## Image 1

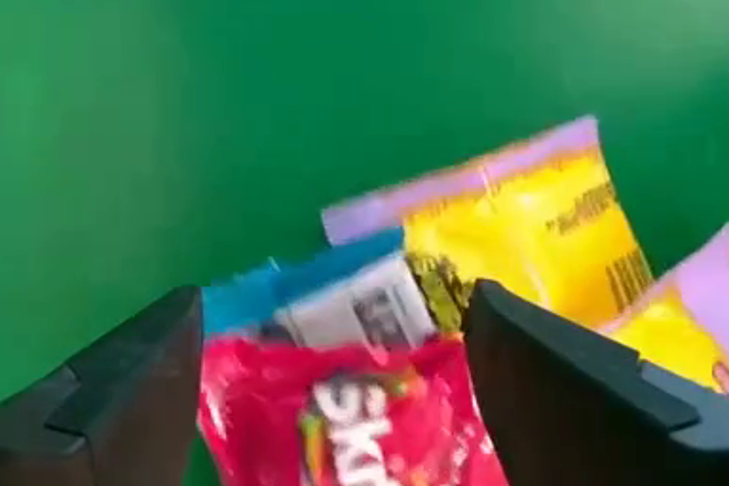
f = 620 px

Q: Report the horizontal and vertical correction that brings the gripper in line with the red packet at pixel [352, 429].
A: 0.4 cm right, 3.5 cm down
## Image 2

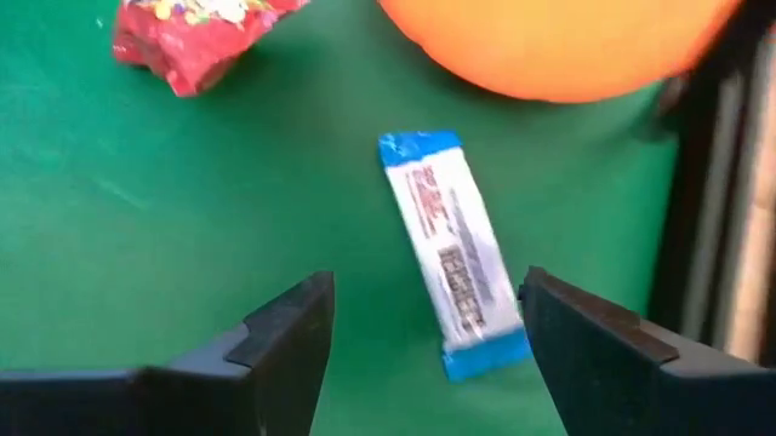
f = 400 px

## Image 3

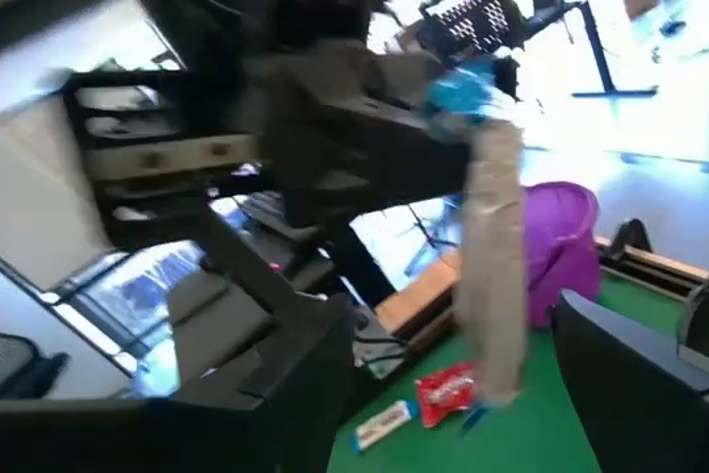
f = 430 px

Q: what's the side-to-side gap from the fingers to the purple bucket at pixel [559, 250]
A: 13.3 cm right
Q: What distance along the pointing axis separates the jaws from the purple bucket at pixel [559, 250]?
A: 30.0 cm
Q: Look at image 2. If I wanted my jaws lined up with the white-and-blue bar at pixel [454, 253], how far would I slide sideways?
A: 1.2 cm right
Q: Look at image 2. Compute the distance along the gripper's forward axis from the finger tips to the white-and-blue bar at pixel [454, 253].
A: 3.7 cm
